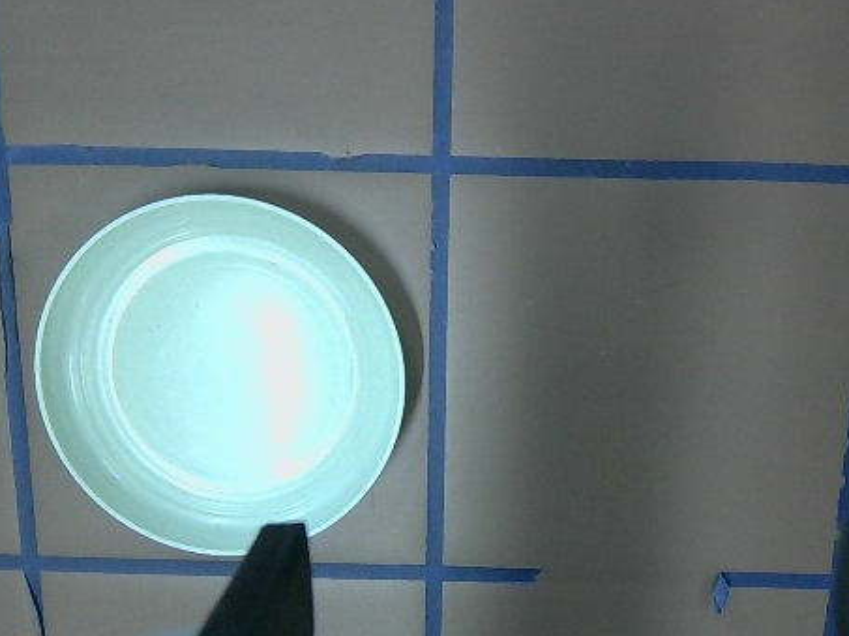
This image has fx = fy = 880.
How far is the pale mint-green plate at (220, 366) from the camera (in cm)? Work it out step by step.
Physical size ≈ 19.9 cm
Opposite edges: (43, 419), (392, 325)
Size in the image = sqrt((392 - 43)^2 + (419 - 325)^2) = 361 px
Depth = focal length * physical size / size in the image = 880 * 19.9 / 361 = 48.5 cm
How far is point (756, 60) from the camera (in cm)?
46.0
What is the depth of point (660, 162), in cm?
47.0
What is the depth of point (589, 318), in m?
0.487
